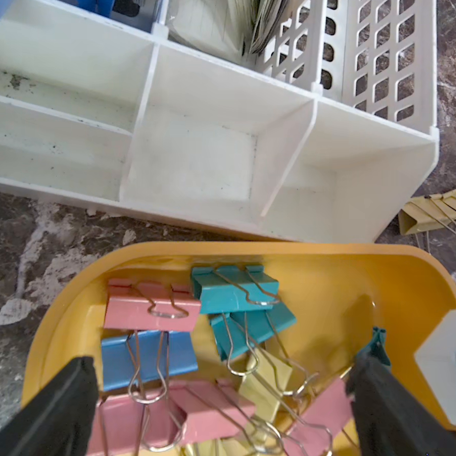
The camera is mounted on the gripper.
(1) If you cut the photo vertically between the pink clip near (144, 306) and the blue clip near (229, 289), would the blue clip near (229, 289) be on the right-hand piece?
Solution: yes
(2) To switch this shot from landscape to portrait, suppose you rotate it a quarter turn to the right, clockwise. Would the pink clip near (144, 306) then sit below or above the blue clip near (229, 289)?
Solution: above
